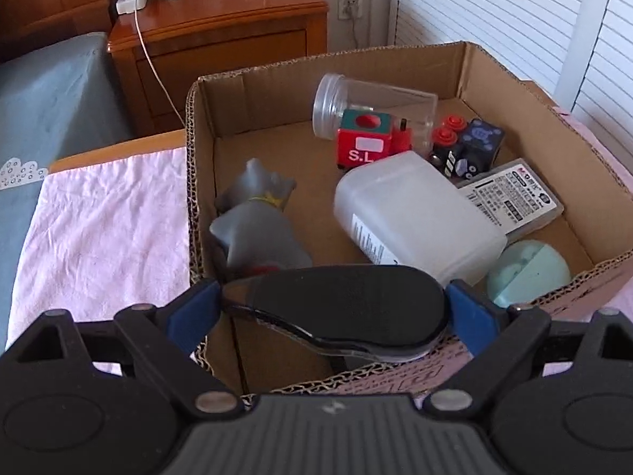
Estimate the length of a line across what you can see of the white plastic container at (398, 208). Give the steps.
Real size ≈ 9.2 cm
Edge pixels: (354, 168), (475, 282)
Size in pixels = sqrt((475 - 354)^2 + (282 - 168)^2) = 166 px
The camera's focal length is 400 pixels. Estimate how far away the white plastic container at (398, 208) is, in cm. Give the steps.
Distance = focal length * real size / size in pixels = 400 * 9.2 / 166 = 22.2 cm
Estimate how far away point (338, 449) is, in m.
0.049
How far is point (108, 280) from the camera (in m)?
0.246
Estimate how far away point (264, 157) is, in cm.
31.3
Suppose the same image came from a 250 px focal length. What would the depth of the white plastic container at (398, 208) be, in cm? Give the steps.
Distance = focal length * real size / size in pixels = 250 * 9.2 / 166 = 13.9 cm
